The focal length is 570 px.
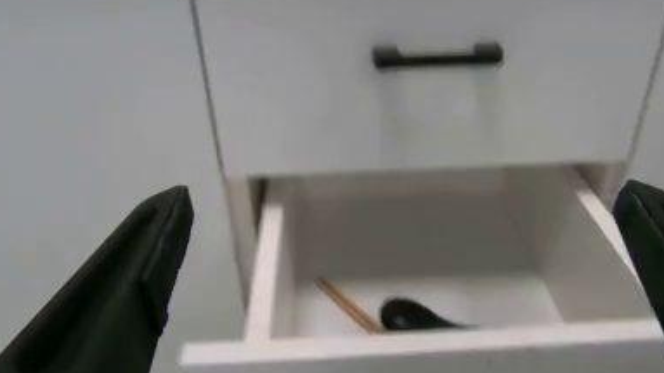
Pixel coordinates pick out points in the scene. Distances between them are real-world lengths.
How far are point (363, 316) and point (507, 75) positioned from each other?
0.28 metres

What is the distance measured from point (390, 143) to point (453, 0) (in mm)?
125

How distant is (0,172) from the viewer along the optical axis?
0.50m

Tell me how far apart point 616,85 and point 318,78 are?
0.26 metres

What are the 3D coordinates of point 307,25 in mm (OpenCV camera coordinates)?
(-17, -122, 450)

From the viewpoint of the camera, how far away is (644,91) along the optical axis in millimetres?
488

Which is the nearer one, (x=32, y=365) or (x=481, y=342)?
(x=32, y=365)

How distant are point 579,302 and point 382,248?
0.24 meters

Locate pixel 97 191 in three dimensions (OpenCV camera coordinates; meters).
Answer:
(-0.203, 0.006, 0.511)

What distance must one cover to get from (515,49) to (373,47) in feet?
0.38

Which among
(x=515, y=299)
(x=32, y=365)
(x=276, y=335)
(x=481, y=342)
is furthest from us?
(x=515, y=299)

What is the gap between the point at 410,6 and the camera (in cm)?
44.6

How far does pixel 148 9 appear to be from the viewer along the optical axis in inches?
17.39

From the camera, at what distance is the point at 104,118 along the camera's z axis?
480mm

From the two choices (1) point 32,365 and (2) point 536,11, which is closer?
(1) point 32,365

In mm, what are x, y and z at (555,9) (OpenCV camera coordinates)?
(178, -139, 452)

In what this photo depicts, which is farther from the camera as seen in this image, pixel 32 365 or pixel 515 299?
pixel 515 299

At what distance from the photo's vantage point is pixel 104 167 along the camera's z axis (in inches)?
19.71

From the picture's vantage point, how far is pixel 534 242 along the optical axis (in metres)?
0.66

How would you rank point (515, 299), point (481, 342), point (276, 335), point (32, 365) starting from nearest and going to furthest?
point (32, 365) < point (481, 342) < point (276, 335) < point (515, 299)

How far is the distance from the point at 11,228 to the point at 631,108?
56.3 cm

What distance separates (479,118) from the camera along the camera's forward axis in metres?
0.49

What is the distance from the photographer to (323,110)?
483mm
